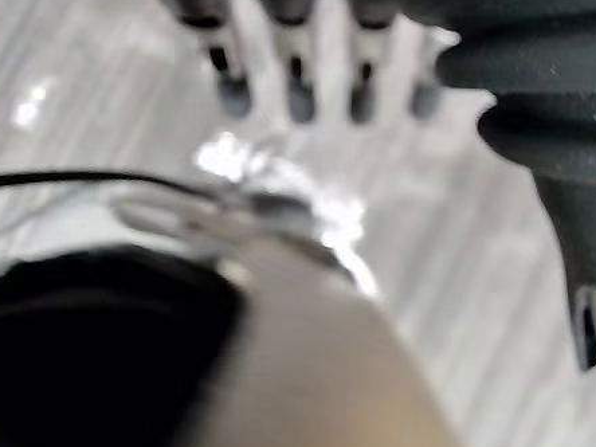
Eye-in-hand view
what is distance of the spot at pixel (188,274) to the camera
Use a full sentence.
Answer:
From the lens, the spot at pixel (188,274) is about 16.6 cm away.
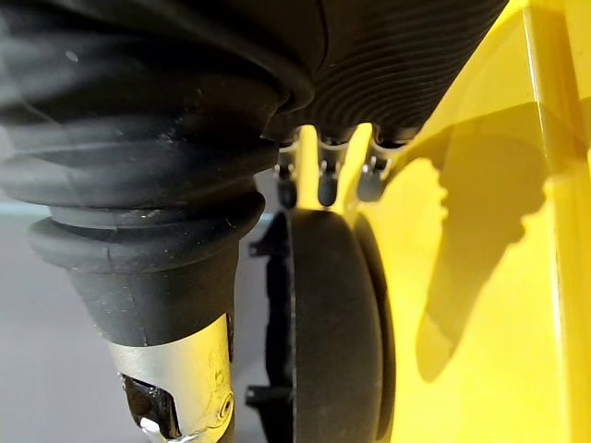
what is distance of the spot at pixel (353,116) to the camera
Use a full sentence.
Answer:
From the lens, the spot at pixel (353,116) is about 8.9 cm away.
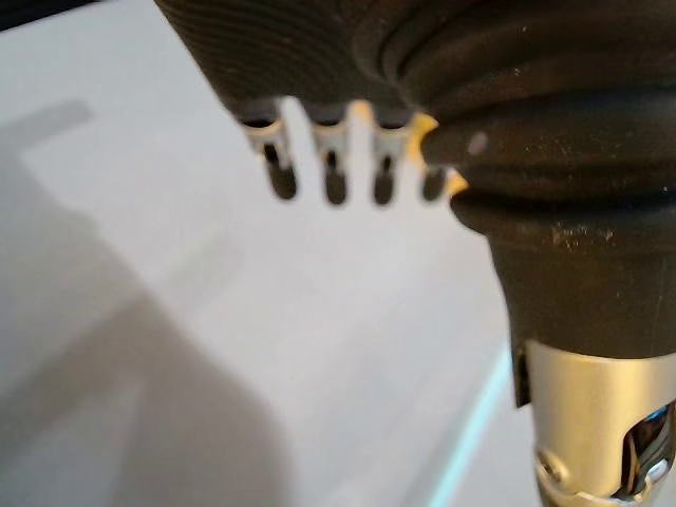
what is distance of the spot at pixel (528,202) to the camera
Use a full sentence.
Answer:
From the lens, the spot at pixel (528,202) is about 5.6 cm away.
